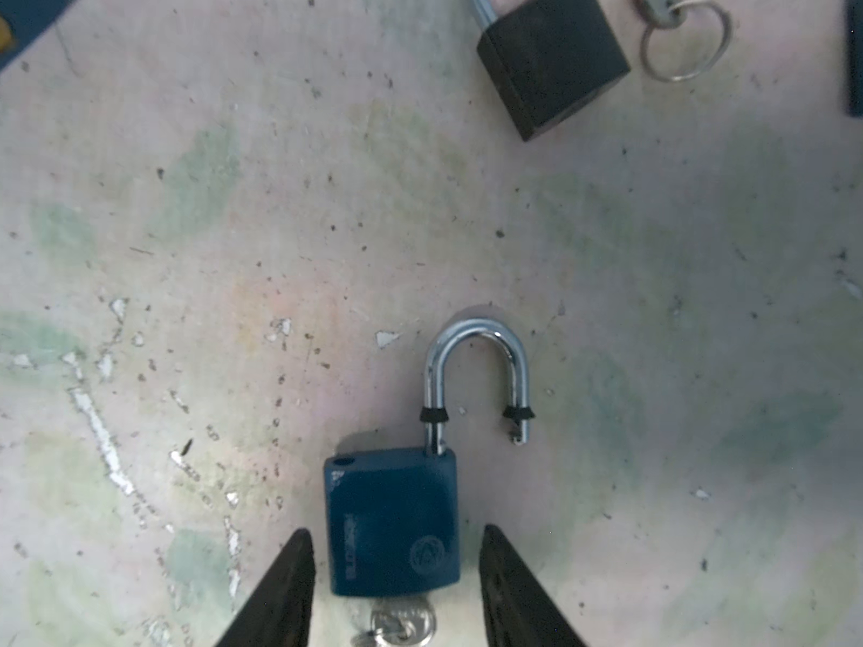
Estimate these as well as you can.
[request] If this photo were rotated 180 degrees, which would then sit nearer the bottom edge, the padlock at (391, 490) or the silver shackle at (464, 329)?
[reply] the silver shackle
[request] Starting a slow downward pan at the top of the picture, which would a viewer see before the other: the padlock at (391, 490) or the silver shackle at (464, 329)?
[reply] the silver shackle
